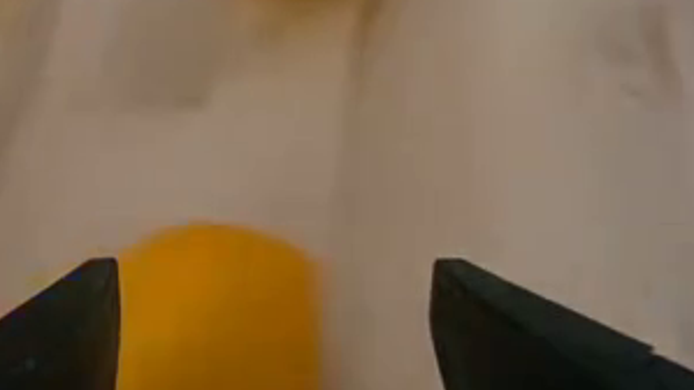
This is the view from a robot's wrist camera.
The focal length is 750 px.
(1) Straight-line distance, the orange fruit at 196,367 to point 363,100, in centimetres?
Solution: 11.9
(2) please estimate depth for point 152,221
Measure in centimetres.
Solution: 22.0
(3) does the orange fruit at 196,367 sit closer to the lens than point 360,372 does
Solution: Yes
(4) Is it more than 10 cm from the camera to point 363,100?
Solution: Yes
